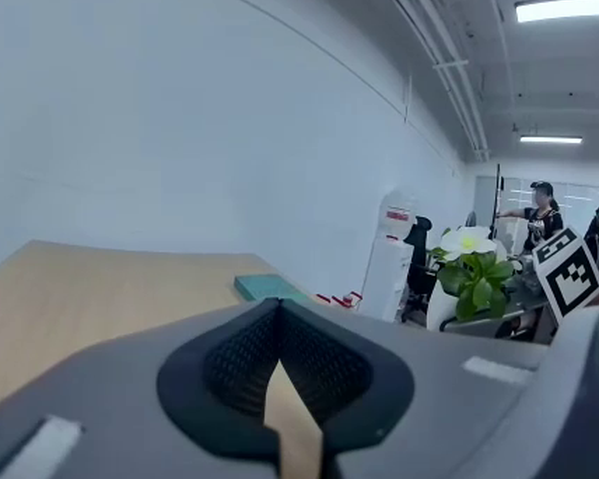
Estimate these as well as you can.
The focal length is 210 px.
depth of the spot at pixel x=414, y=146 2.13 m
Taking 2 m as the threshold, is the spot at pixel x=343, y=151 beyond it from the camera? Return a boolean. false
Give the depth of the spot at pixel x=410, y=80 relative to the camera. 1.86 m
